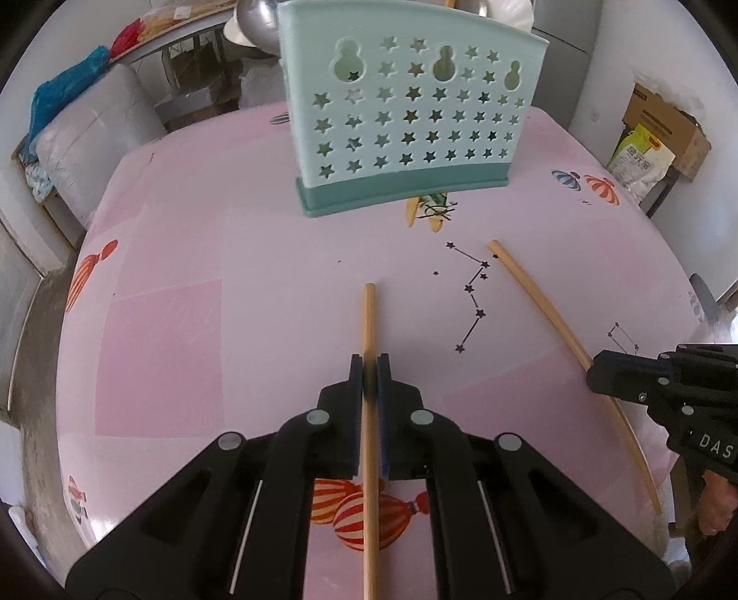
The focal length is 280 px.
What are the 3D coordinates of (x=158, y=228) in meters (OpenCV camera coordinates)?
(-0.176, -0.054, 0.183)

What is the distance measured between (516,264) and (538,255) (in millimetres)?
29

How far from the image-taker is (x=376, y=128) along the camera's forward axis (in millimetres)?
153

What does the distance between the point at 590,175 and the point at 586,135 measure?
2.038 metres

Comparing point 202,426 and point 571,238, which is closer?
point 202,426

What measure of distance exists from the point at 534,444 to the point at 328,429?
105 mm

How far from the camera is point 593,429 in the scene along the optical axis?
0.108 meters

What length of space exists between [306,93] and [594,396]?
23.5 cm

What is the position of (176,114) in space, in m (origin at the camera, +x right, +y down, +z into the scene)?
(-0.826, -0.764, 0.812)

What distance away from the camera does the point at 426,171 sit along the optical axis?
192 millimetres

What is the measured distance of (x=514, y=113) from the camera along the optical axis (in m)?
0.165

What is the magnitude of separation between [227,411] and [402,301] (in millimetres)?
108

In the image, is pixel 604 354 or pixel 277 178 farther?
pixel 277 178

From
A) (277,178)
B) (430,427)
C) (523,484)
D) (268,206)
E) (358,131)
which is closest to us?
(523,484)

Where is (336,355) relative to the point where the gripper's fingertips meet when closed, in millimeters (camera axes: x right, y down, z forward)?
(-16, -5, 4)

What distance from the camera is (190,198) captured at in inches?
8.05

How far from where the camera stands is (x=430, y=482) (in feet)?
0.192

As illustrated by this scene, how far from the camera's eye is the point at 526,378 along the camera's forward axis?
0.129m

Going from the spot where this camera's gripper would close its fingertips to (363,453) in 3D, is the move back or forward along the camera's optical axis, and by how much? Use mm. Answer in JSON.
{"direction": "back", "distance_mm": 23}

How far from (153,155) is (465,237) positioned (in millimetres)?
400

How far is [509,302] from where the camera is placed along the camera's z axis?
0.156m

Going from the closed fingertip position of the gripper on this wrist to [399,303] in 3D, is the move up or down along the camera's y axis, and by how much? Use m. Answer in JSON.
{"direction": "up", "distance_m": 0.030}

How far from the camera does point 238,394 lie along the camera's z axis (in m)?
0.120

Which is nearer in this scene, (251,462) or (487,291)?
(251,462)

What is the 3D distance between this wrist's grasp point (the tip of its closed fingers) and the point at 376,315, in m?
0.029

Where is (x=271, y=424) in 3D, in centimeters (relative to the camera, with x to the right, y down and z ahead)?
(-4.5, 5.9, 11.3)

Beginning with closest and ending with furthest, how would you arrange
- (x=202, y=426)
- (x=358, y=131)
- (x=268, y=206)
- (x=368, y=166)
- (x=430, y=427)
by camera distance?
(x=430, y=427) → (x=202, y=426) → (x=358, y=131) → (x=368, y=166) → (x=268, y=206)
